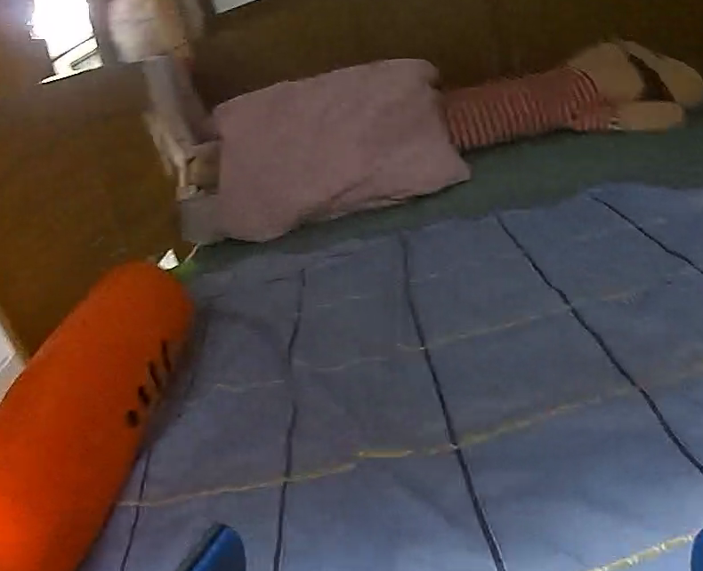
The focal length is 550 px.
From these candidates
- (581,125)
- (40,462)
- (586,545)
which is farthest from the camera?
(581,125)

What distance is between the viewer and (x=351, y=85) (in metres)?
1.174

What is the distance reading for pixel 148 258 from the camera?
3.453 feet

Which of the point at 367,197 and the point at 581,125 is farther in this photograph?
the point at 581,125

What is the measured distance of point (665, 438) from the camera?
0.354m

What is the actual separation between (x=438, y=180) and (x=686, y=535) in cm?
82.3

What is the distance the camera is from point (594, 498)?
332 mm

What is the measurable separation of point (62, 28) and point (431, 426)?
330.1 centimetres

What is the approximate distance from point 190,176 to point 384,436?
3.221 ft

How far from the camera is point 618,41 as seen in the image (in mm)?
1168

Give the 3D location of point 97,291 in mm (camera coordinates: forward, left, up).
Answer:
(641, 323, 4)

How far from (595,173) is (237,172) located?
67.9 cm

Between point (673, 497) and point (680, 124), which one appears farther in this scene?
point (680, 124)

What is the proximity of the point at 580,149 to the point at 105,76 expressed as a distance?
0.981 meters

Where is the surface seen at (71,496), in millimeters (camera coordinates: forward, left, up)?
(429, 267, -176)

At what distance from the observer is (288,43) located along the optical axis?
1463 mm

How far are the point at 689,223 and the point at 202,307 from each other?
2.398 ft

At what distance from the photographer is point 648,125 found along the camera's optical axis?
1047 mm

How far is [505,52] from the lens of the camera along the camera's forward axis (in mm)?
1429

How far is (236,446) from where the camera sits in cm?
51.8

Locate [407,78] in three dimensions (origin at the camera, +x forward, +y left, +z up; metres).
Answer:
(1.175, -0.106, 0.470)

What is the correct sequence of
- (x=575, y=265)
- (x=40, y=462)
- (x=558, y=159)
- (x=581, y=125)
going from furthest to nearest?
(x=581, y=125), (x=558, y=159), (x=575, y=265), (x=40, y=462)

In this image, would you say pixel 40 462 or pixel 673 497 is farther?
pixel 40 462
